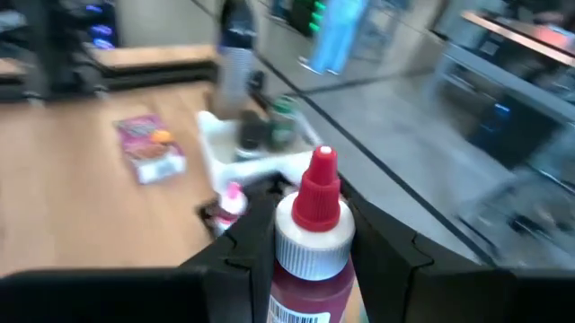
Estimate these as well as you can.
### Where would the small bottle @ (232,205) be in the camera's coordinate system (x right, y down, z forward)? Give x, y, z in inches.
(-2.6, 2.2, 14.3)

